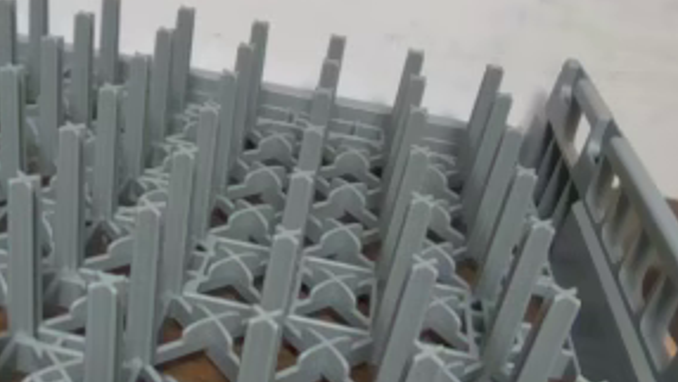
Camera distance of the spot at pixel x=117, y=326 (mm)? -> 268mm
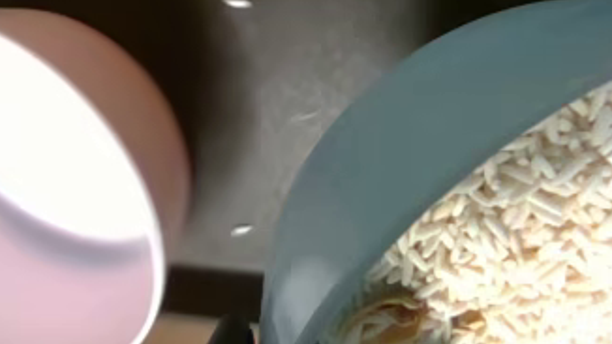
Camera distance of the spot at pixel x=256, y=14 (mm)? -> 167mm
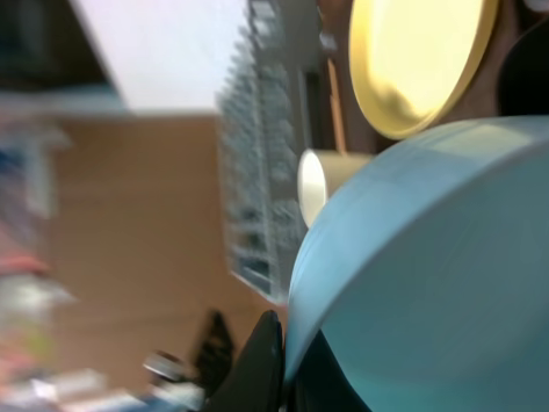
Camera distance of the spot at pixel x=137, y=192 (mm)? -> 1110mm
